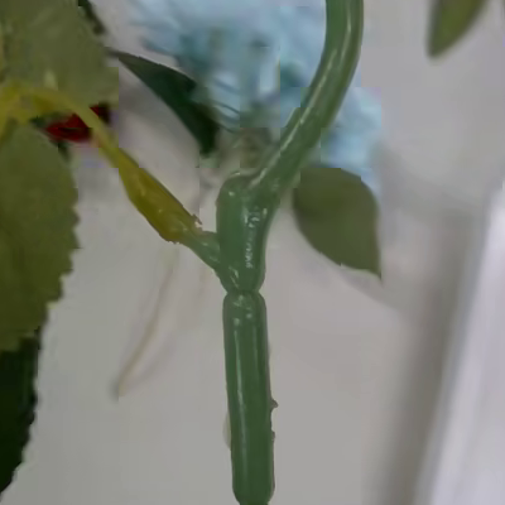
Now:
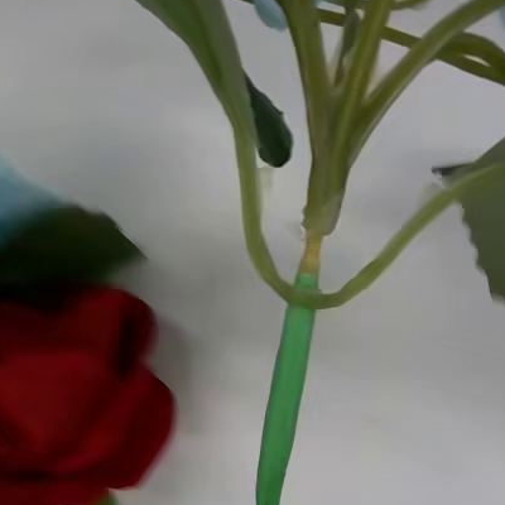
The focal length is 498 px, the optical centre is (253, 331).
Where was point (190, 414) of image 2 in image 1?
[124, 126]
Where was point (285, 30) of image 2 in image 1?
out of view
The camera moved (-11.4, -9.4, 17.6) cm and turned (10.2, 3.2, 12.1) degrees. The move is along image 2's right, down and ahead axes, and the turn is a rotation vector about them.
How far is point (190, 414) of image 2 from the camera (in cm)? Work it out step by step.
In image 1: (124, 126)
Lens distortion: small
With the camera's turn undone = (124, 126) rotated by (-10.2, -3.2, -12.1) degrees = (71, 253)
Parallax in y = 253 − 414 = -161 px
Pixels from centre = 253 − 331 = -78 px
Depth = (focal length × move down − pixels from centre × move ahead) / parallax = (498 × (-9.4) − (-78) × 17.6) / (-161) = (-4681.2 − (-1372.8)) / (-161) = -3308.4 / (-161) = 20.5 cm
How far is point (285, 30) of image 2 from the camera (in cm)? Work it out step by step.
In image 1: out of view, so can't triangulate
Estimated depth ≈ 20.8 cm
